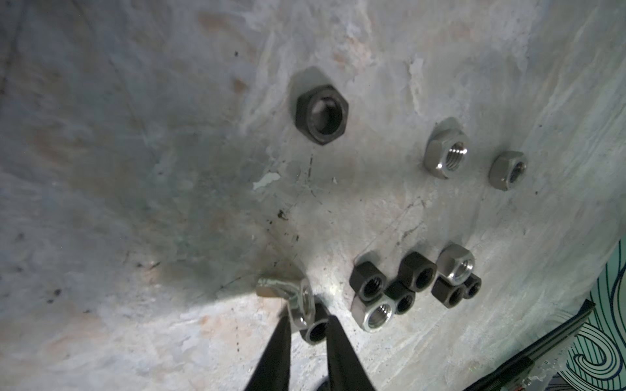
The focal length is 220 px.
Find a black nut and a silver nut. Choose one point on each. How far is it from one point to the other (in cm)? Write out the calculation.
Black nut: at (322, 105), depth ≈ 8.5 cm
Silver nut: at (507, 171), depth ≈ 13.8 cm
Offset in the image plane ≈ 12.1 cm
Depth offset = 13.8 − 8.5 = 5.3 cm
Total distance = √(offset in the image plane² + depth offset²) = √(12.1² + 5.3²) = 13.2 cm
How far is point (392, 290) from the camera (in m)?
0.142
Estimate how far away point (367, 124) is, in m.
0.099
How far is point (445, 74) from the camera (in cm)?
10.6
